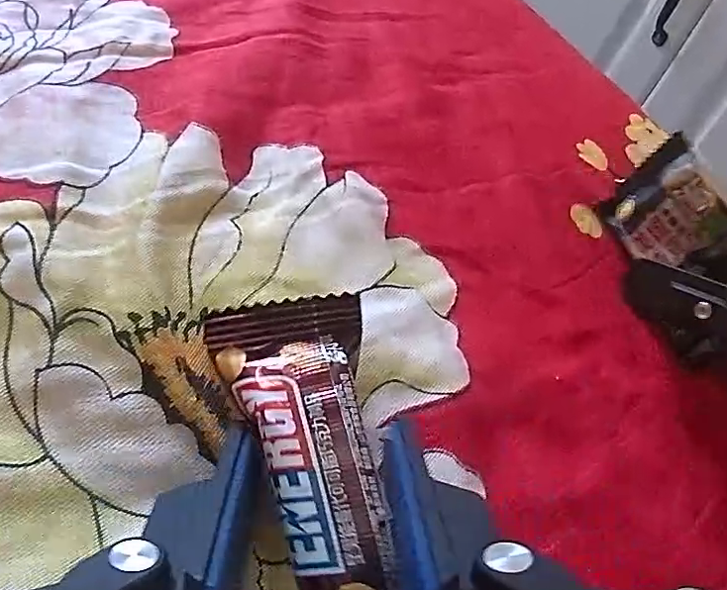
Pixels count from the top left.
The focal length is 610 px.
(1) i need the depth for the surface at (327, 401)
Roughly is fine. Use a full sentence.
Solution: The surface at (327, 401) has a depth from the camera of 4 inches.
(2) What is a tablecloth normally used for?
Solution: It is used to cover and protect or decorate a table.
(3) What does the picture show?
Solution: A gripper with blue-lined jaws is around a brown-wrapped bar on a red floral cloth, with another packet by a second dark gripper-like part at the right.
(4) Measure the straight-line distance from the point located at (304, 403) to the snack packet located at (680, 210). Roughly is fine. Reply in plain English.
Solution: Straight-line distance, the point located at (304, 403) to the snack packet located at (680, 210): 6 inches.
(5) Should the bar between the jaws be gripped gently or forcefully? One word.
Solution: Gently
